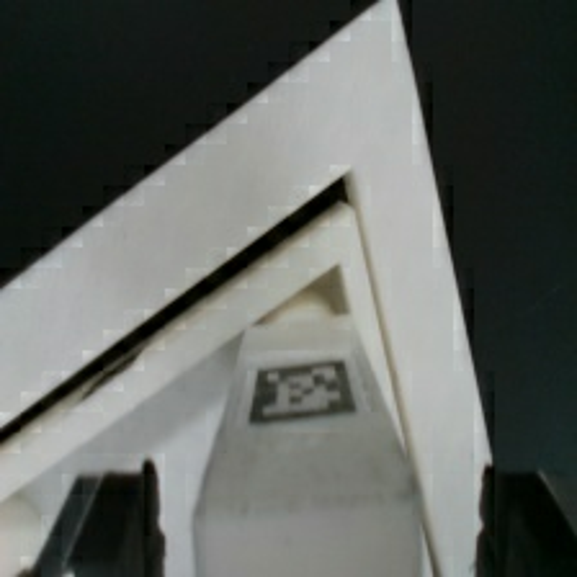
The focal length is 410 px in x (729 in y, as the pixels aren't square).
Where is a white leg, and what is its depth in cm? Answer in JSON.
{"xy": [305, 426], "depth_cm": 7.3}
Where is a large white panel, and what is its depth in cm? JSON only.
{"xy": [155, 297], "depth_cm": 11.1}
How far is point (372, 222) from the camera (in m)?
0.110
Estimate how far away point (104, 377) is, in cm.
11.6
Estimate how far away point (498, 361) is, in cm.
14.3
